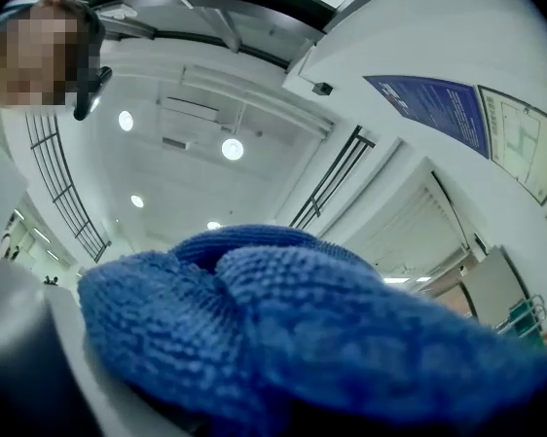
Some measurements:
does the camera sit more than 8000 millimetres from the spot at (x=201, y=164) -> No
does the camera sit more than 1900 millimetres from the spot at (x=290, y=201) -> Yes
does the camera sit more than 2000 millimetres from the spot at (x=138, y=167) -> Yes
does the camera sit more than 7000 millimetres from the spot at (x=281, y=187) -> No
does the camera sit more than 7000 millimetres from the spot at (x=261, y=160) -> No
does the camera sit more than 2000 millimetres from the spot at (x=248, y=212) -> Yes
